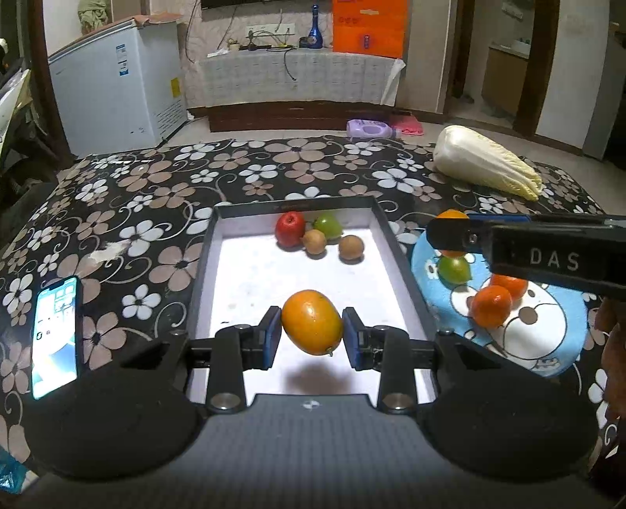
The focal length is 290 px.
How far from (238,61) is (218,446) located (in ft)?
5.993

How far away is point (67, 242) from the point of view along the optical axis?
317 millimetres

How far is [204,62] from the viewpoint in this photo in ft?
4.645

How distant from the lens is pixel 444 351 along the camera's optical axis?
0.264ft

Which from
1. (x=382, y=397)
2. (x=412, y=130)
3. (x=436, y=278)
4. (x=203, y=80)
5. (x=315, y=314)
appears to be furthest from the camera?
(x=412, y=130)

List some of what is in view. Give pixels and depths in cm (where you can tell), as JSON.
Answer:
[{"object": "green apple", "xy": [328, 226], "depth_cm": 30.5}, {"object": "flowered tablecloth", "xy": [157, 188], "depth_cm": 41.1}, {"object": "red apple", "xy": [290, 229], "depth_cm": 29.2}, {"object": "white-floored tray", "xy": [250, 274], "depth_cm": 28.4}, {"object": "lit phone", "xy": [55, 334]}, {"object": "napa cabbage", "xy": [485, 162], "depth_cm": 37.9}]

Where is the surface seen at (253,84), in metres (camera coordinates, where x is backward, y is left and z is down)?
(-1.539, 0.354, -0.966)

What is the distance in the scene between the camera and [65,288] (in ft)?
0.803

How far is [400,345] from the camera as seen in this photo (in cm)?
8.9

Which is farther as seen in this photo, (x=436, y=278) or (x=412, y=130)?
(x=412, y=130)

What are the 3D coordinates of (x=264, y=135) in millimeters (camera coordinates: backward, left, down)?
(-1694, 293, -679)

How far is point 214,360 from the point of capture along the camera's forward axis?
7.9 centimetres

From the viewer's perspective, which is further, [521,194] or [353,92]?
[353,92]

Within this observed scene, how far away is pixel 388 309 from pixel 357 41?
1663mm

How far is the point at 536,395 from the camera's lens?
50 millimetres

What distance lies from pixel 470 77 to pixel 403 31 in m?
2.087

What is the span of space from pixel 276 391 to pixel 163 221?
0.268 metres

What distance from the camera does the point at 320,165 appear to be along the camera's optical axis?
0.453 m
